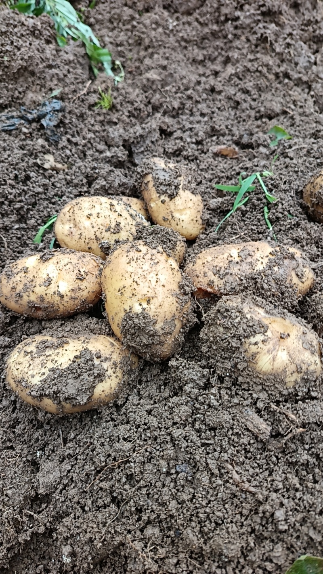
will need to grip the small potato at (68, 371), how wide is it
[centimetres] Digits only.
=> 5.0
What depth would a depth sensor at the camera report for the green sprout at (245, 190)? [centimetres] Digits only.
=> 41.6
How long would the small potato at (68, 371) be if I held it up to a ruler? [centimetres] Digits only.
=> 9.0
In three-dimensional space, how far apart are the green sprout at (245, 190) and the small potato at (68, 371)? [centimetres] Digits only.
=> 21.6
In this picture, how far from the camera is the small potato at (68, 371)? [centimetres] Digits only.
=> 32.5
